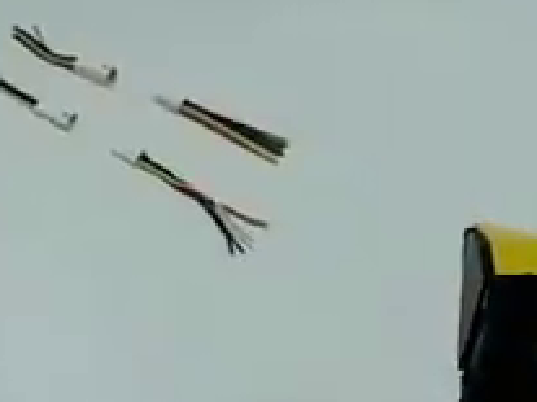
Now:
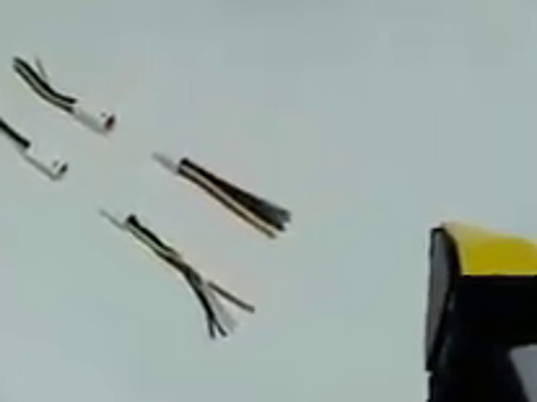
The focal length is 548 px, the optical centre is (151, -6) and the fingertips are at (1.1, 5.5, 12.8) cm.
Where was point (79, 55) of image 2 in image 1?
[73, 20]
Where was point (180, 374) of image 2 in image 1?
[205, 291]
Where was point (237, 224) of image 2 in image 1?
[240, 153]
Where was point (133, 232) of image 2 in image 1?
[145, 168]
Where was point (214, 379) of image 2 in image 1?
[233, 295]
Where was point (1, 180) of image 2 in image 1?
[11, 135]
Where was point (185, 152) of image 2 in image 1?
[186, 95]
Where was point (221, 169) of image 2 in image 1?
[219, 109]
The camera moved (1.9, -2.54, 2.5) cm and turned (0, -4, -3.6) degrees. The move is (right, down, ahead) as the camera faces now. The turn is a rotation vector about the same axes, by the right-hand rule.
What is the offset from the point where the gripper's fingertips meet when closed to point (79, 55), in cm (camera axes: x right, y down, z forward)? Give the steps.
In image 1: (73, 20)
Lens distortion: small
With the camera's turn undone = (73, 20) rotated by (0, 4, 3.6) degrees = (110, 16)
Parallax in y = 16 - 55 = -39 px
Pixels from centre = 16 - (-6) = 22 px
Depth = (focal length · move down - pixels from centre · move ahead) / parallax = (548 · (-2.54) - 22 · 2.5) / (-39) = (-1391.92 - 55) / (-39) = -1446.92 / (-39) = 37.1 cm
Right of the camera = (x - centre x) · depth / focal length = (79 - 151) · 37.1 / 548 = -4.9 cm
Down from the camera = (y - centre y) · depth / focal length = (55 - (-6)) · 37.1 / 548 = 4.1 cm
From the fingertips = (right, down, depth) - fingertips = (-4.9, 4.1, 37.1) - (1.1, 5.5, 12.8) = (-6.0, -1.4, 24.3) cm
Would the fingertips close on that exact spot? no
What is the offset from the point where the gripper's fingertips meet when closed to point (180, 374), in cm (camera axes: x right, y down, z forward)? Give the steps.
In image 1: (205, 291)
Lens distortion: too large to triangulate
Depth ≈ 18.9 cm
Right of the camera ≈ 1.2 cm
Down from the camera ≈ 16.0 cm
From the fingertips = (right, down, depth) - fingertips = (1.2, 16.0, 18.9) - (1.1, 5.5, 12.8) = (0.1, 10.5, 6.1) cm
Would the fingertips close on that exact spot? no
